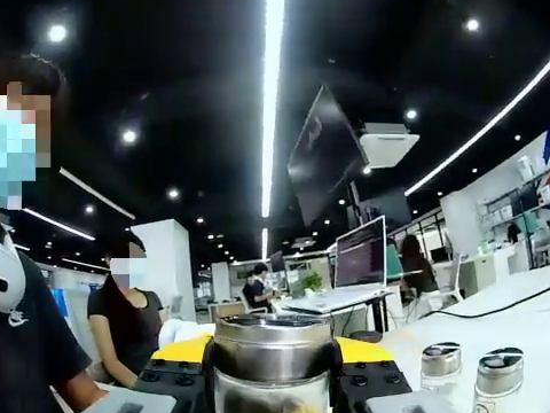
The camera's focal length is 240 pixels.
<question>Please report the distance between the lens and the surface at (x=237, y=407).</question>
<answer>7.2 cm.</answer>
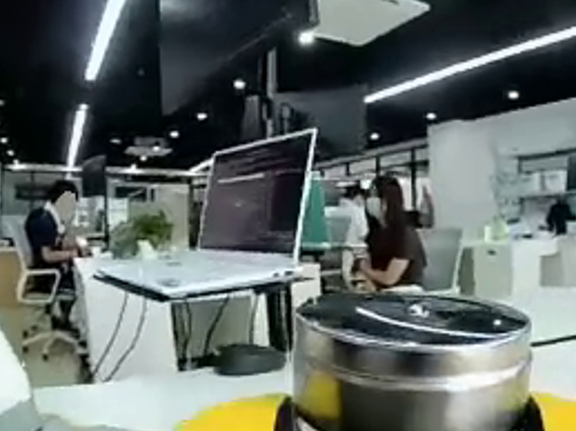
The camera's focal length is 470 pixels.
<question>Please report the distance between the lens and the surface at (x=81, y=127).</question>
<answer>636.5 cm.</answer>
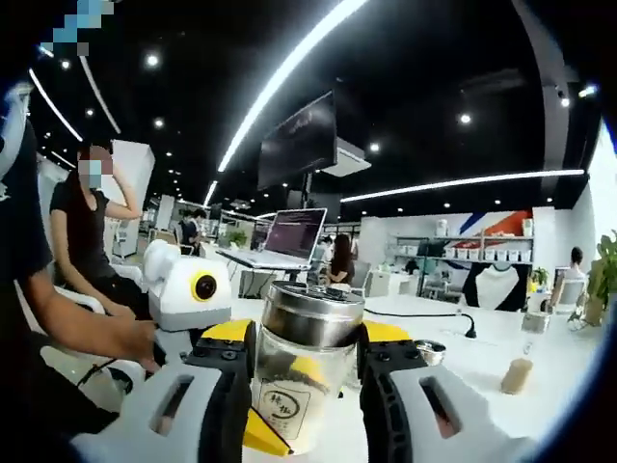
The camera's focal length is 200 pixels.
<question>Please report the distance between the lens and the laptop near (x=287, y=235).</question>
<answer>91.2 cm.</answer>
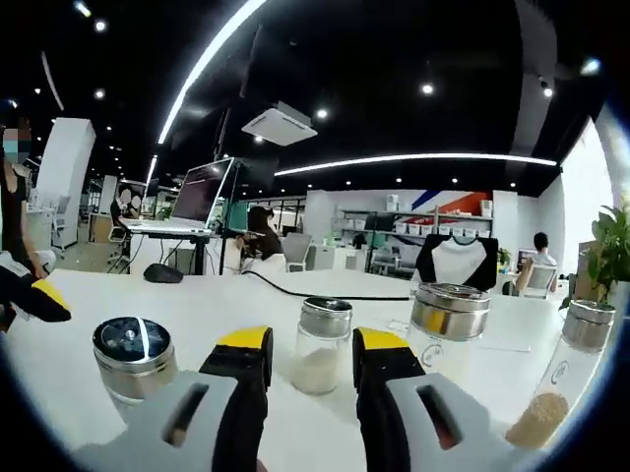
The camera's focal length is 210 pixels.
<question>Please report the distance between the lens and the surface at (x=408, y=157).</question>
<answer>323.8 cm.</answer>
